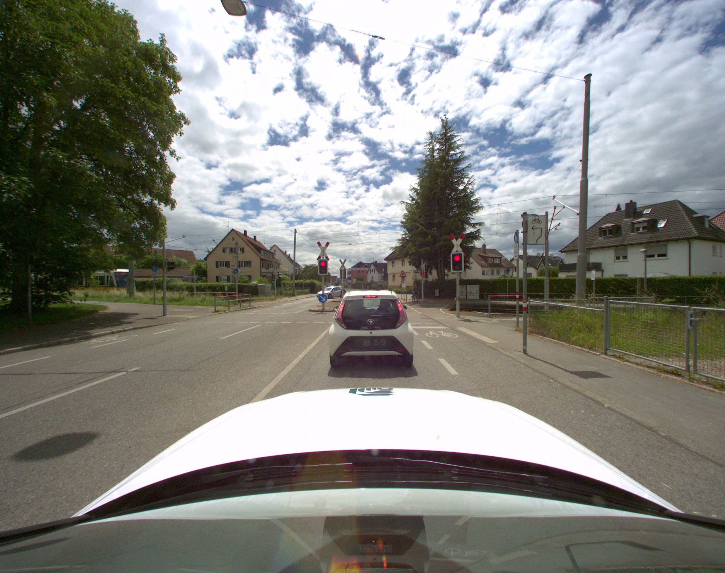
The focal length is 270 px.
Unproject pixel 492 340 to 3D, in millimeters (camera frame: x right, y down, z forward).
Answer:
(3453, 1512, 7495)

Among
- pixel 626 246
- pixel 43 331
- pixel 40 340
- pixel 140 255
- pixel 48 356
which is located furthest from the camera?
pixel 626 246

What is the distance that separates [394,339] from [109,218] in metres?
12.4

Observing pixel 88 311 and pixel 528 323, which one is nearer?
pixel 528 323

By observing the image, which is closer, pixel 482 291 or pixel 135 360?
pixel 135 360

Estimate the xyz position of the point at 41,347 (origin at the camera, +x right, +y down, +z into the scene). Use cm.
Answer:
(-902, 171, 750)

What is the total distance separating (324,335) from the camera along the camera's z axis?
28.4 ft

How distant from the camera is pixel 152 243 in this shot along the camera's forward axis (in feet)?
49.1

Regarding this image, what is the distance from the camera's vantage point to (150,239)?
1511cm

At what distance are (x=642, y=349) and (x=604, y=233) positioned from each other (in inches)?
1465

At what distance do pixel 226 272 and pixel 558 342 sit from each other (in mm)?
57475

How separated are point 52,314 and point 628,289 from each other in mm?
36263

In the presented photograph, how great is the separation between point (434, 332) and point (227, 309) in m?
15.3

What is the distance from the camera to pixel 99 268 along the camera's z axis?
14.7 meters

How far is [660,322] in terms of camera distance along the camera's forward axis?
737 cm

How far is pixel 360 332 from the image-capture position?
505 centimetres

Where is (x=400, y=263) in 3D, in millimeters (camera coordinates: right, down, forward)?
(6578, -4051, 53497)

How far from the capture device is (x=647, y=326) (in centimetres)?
731

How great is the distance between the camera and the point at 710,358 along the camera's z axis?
17.1 ft

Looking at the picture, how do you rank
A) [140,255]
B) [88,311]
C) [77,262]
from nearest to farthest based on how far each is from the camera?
1. [77,262]
2. [88,311]
3. [140,255]

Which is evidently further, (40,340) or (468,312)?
(468,312)

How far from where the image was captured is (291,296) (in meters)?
38.5

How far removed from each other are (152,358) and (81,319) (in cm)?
1044
